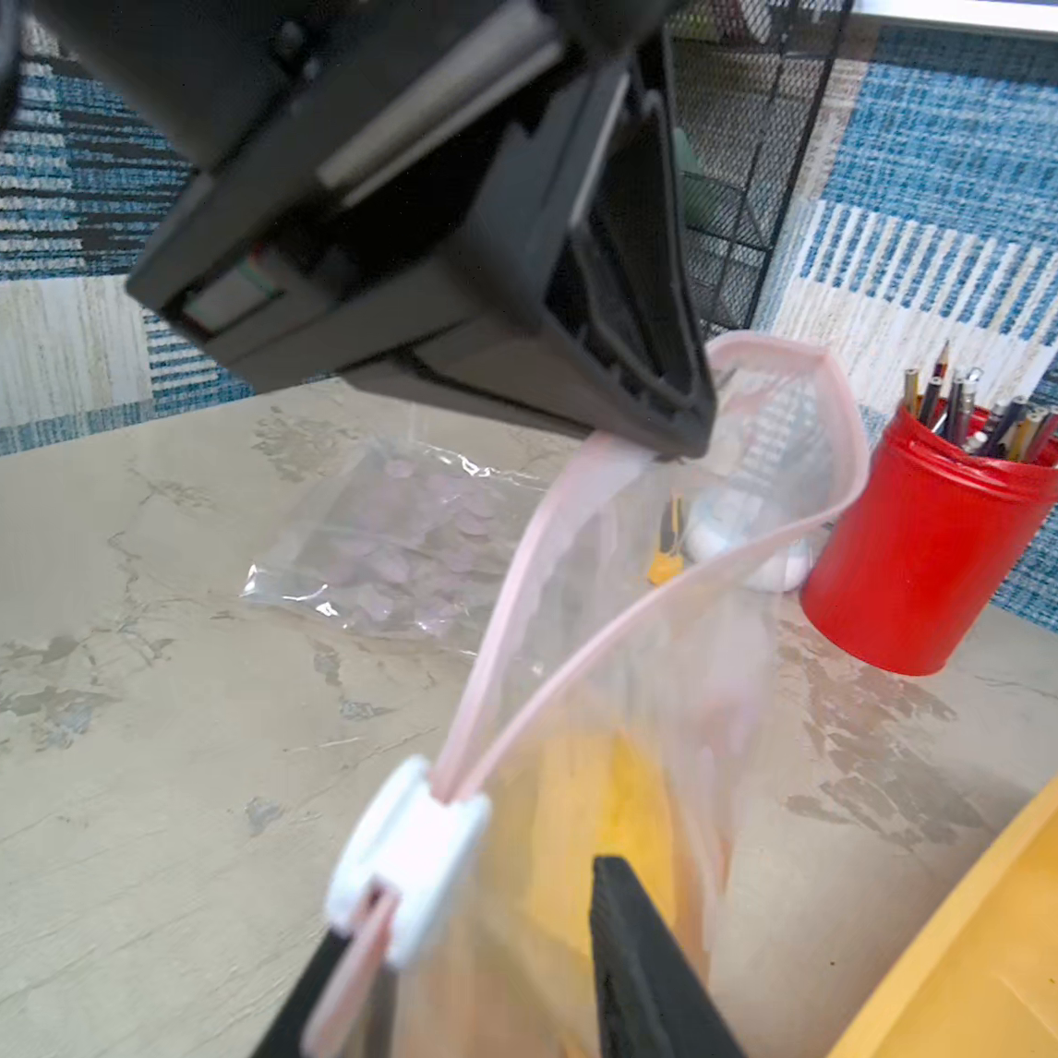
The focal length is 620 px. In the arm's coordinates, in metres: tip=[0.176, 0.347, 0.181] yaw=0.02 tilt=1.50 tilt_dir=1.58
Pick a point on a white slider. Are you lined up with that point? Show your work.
White slider: at (413, 855)
Spot straight below the gripper: below the picture
Error right in the picture ≈ -0.014 m
Error up in the picture ≈ -0.003 m
Picture right, in the arm's axes = (cos(yaw), sin(yaw)) = (cos(0.02), sin(0.02)) = (1.000, 0.020)
Picture up, in the arm's axes = (-sin(yaw), cos(yaw)) = (-0.020, 1.000)
Move = error right × picture right + error up × picture up = -0.014 × (1.000, 0.020) + (-0.003) × (-0.020, 1.000) = (-0.014, -0.003) m
Goal = tip + move = (0.176, 0.347) + (-0.014, -0.003) = (0.162, 0.344) m
Distance to move = √((-0.014)² + (-0.003)²) = 0.014 m
Lined up (within 0.02 m)? 0.014 < 0.02, so yes
